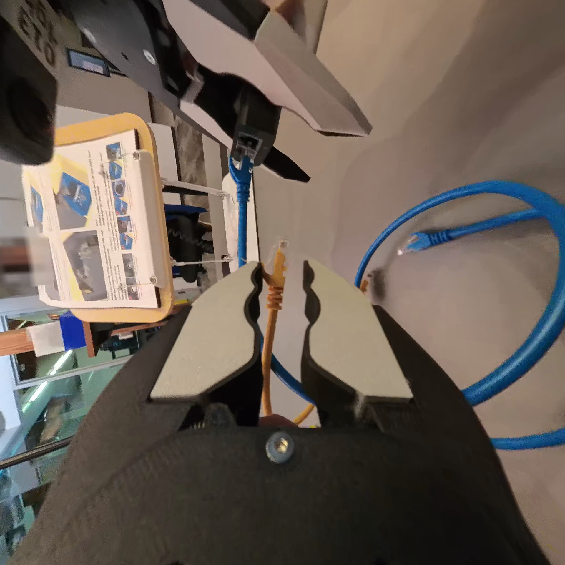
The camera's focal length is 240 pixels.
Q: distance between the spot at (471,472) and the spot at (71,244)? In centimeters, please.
Roughly 57.9 cm.

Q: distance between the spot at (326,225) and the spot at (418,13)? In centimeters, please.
Roughly 17.4 cm.

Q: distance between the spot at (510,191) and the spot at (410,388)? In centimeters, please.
Roughly 13.3 cm.

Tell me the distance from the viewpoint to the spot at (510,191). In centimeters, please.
12.7 cm or so.

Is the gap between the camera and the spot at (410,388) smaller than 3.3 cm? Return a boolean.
false

